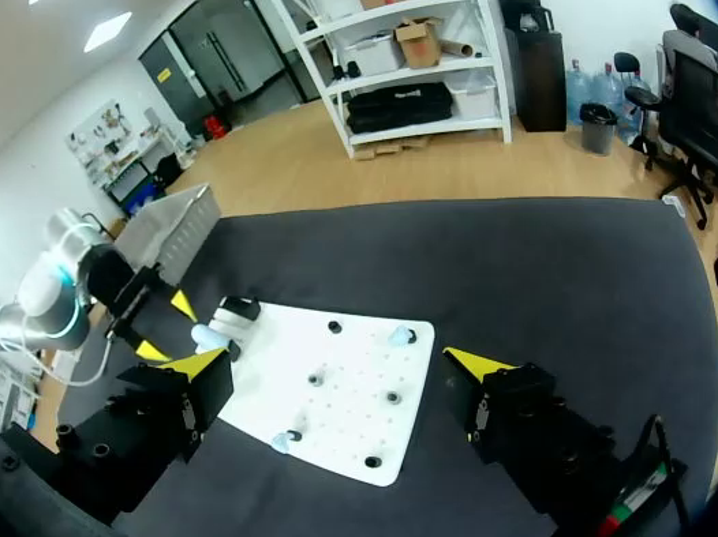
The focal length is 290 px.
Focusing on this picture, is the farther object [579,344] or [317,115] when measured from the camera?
[317,115]

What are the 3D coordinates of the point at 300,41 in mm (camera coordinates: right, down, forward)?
(-337, -1368, 1321)

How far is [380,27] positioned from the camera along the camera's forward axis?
142.4 centimetres

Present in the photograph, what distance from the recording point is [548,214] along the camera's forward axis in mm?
298

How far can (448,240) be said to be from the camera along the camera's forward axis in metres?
0.332

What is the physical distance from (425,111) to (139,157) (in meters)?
3.841

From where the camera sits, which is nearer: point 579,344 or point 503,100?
point 579,344

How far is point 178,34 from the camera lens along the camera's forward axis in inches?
93.40

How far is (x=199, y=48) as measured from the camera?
258.6 centimetres

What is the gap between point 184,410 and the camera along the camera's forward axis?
2.55 inches

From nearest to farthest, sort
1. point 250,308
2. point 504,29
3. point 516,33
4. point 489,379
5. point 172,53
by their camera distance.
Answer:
point 489,379 < point 250,308 < point 516,33 < point 504,29 < point 172,53

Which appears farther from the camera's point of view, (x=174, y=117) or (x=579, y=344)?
(x=174, y=117)

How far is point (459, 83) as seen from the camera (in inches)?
58.59

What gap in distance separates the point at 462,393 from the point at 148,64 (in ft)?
17.309

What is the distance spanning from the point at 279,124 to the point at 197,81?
1.612 meters

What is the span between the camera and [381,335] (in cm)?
28.2

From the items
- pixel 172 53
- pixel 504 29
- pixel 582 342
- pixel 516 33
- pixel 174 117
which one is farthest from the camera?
pixel 174 117

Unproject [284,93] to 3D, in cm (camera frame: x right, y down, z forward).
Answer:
(-96.6, -230.6, 321.5)

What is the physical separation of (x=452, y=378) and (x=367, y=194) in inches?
63.87

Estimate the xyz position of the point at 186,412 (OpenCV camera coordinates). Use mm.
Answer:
(-49, 43, 65)

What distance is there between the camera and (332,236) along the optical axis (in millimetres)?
408

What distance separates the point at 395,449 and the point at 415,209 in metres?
0.295

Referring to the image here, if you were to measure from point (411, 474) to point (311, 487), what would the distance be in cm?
9.2
